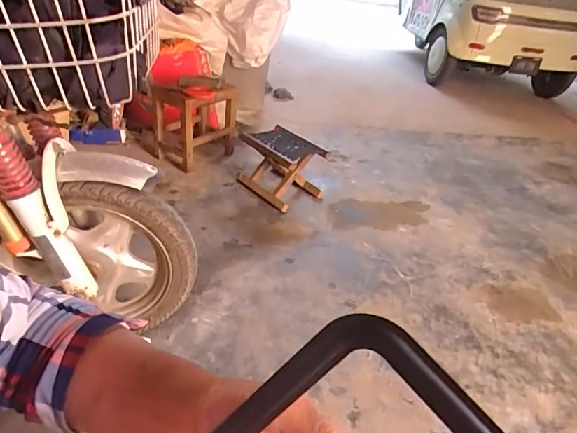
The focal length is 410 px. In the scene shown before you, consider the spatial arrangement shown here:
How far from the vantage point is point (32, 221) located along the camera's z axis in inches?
25.83

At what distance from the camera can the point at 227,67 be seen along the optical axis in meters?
2.503

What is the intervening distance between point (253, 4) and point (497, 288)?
165.4 cm

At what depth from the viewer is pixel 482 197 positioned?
1.684 meters

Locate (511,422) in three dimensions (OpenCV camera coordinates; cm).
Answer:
(47.6, 44.0, 88.2)

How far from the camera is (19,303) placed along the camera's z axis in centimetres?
32.3

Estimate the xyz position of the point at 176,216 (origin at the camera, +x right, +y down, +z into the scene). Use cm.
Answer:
(-22.1, 0.1, 80.1)

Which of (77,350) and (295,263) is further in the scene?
(295,263)

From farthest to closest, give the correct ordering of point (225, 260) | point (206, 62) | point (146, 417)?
point (206, 62) → point (225, 260) → point (146, 417)

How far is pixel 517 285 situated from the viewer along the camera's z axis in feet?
4.148

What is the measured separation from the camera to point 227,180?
1.573 meters

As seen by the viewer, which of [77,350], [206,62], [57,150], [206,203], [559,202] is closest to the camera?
[77,350]

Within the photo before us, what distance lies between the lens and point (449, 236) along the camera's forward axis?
1432mm

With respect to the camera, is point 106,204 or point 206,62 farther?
point 206,62

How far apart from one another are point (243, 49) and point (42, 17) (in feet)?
5.303

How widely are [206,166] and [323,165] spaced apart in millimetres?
505

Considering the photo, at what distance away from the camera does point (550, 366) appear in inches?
40.19

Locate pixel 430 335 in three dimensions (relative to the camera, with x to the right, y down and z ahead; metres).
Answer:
(0.364, 0.305, 1.053)

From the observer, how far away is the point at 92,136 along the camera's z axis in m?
1.728

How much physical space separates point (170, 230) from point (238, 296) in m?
0.362

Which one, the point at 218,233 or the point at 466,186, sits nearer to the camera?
the point at 218,233

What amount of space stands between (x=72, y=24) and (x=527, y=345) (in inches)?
46.80

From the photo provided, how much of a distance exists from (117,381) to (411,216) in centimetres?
135.8
